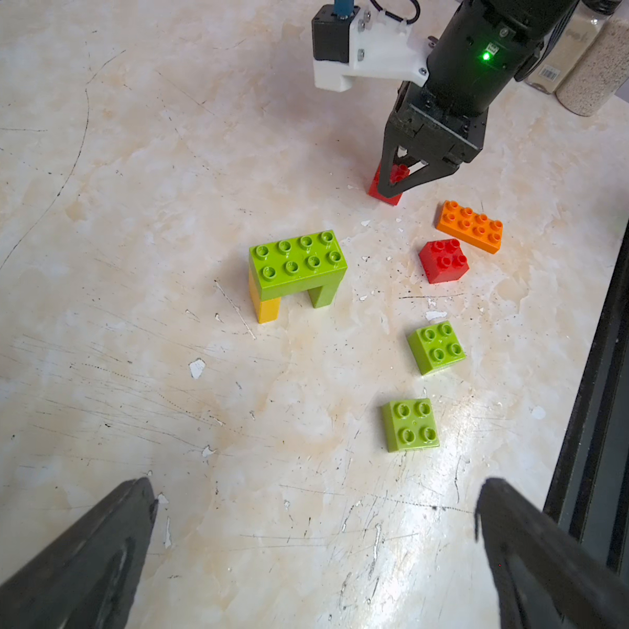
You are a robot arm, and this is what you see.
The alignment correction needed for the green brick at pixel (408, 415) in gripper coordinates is 70 millimetres right and 90 millimetres down.
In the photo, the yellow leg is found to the left of the gripper.
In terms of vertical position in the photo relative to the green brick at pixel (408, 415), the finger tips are further down.
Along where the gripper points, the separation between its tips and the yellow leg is 171 millimetres.
